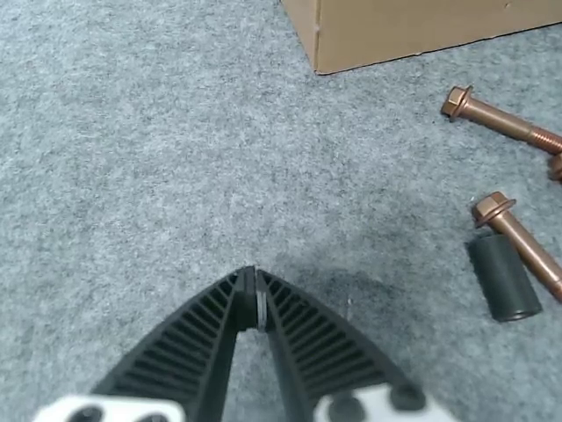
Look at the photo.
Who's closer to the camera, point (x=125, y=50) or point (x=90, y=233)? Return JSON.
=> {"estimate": "point (x=90, y=233)"}
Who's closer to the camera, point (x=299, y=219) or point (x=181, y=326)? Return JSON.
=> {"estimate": "point (x=181, y=326)"}
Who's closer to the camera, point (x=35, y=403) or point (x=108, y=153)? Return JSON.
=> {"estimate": "point (x=35, y=403)"}
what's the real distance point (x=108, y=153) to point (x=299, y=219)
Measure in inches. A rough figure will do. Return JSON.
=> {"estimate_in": 4}
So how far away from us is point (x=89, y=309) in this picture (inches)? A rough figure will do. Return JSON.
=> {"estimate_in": 7}
